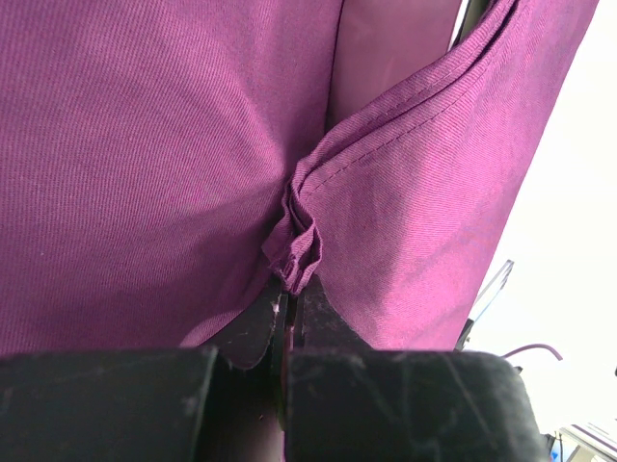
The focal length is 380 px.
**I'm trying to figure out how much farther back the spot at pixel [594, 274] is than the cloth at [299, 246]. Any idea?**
528 millimeters

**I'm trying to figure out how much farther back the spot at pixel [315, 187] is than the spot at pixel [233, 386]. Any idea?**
88 millimeters

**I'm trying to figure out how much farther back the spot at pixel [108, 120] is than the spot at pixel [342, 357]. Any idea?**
49 millimeters

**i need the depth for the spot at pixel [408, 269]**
152 millimeters

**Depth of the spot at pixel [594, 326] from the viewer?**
691 millimeters

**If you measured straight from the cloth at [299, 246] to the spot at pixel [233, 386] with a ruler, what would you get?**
87 millimeters

